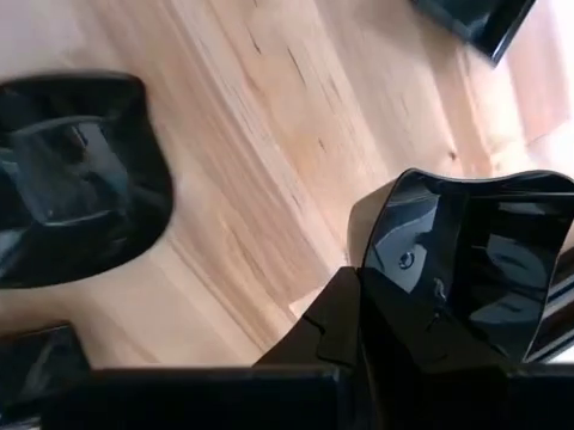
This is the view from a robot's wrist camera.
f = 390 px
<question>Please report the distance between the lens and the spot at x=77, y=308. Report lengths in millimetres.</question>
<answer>approximately 210 mm</answer>
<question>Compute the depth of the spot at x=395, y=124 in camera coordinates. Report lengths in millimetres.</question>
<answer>approximately 205 mm</answer>
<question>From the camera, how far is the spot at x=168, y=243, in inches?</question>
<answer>approximately 8.1 in</answer>
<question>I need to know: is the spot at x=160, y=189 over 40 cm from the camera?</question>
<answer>no</answer>
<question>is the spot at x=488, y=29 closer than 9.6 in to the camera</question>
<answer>yes</answer>
